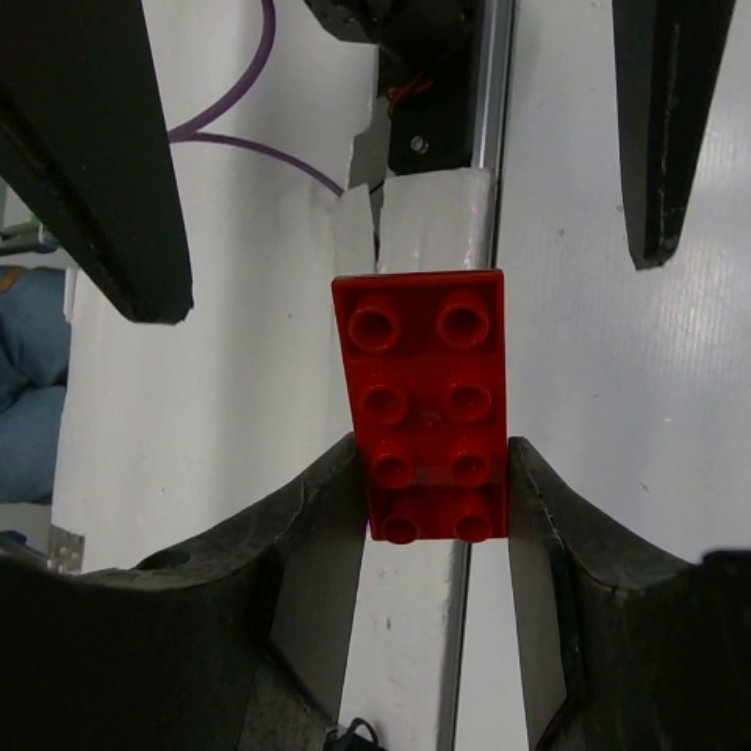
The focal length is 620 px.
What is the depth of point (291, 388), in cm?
52.8
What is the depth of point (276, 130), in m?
0.56
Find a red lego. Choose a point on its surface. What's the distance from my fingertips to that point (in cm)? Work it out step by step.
Where the fingertips would meet: at (437, 448), depth ≈ 14.9 cm
Red lego: at (421, 335), depth ≈ 11.6 cm
Forward = object depth − fingertip depth = 11.6 − 14.9 = -3.3 cm
Right of the fingertips ≈ -0.2 cm
Down from the fingertips ≈ -2.5 cm
Total distance = √(forward² + right² + down²) = √((-3.3)² + (-0.2)² + (-2.5)²) = 4.1 cm
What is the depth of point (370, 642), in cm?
44.1
